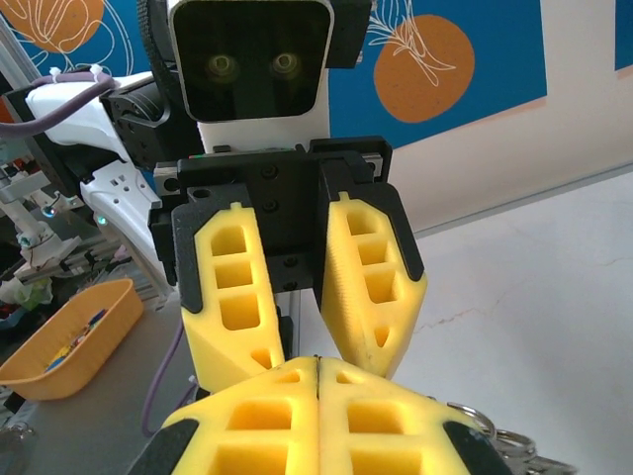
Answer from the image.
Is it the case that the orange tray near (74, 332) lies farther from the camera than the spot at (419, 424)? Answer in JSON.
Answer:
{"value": true}
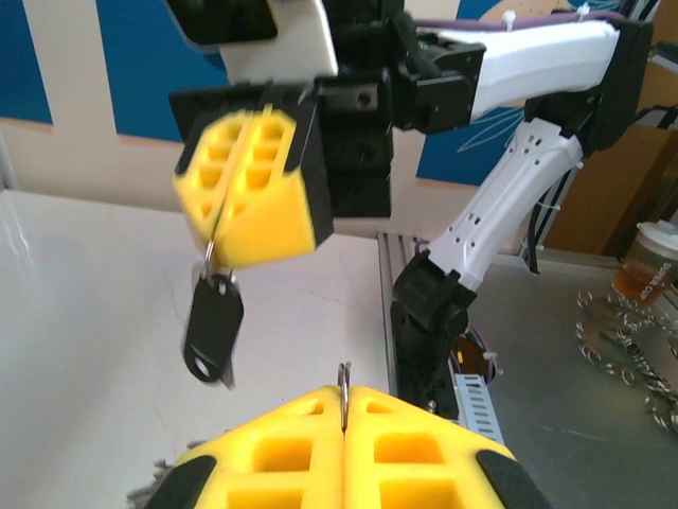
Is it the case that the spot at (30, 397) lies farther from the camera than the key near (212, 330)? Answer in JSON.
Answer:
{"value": true}
